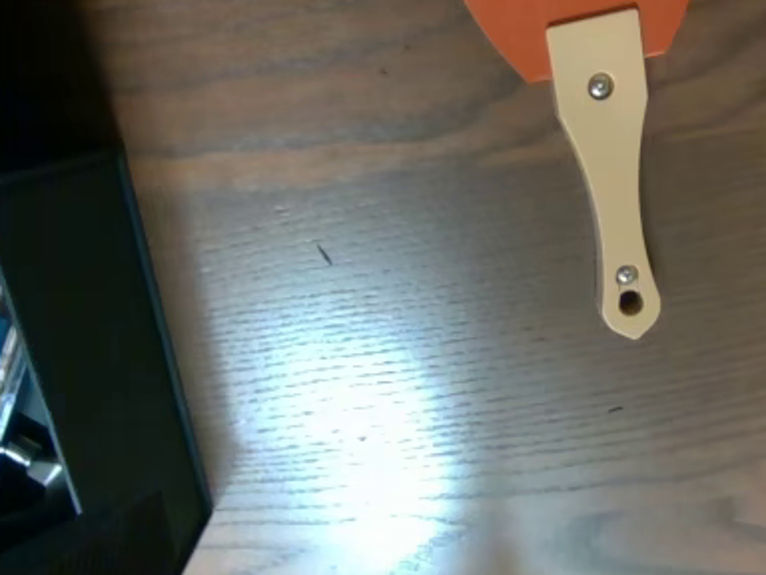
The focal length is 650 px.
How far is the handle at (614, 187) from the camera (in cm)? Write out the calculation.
Real size: about 12.7 cm
Edge pixels: (591, 18), (635, 339)
Apparent size = sqrt((635 - 591)^2 + (339 - 18)^2) = 324 px
Depth = focal length * real size / apparent size = 650 * 12.7 / 324 = 25.5 cm
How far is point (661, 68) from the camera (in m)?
0.251
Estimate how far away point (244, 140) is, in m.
0.258
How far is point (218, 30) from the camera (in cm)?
24.3
